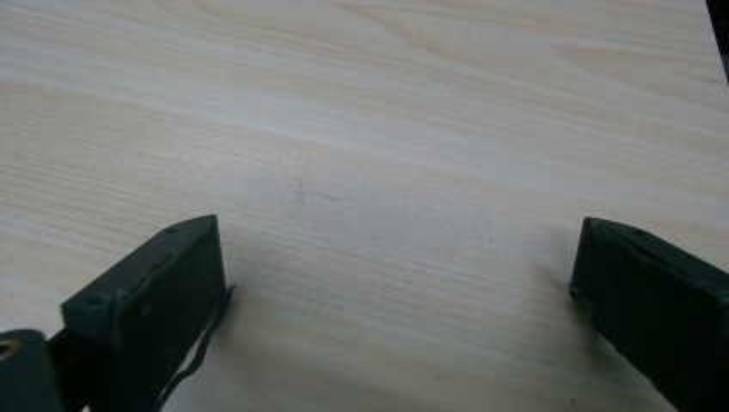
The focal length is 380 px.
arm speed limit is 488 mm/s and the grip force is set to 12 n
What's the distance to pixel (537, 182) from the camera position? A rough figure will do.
It's roughly 116mm from the lens.
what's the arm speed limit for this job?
488 mm/s
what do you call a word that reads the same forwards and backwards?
a palindrome
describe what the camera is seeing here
two dark gripper fingers are held open over a pale wood-grain surface with nothing sitting between them.
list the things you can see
two dark gripper fingers, wood-grain tabletop
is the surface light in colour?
yes, it's a pale wood colour.
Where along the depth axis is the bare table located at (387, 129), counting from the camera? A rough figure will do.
Looks like 125mm.
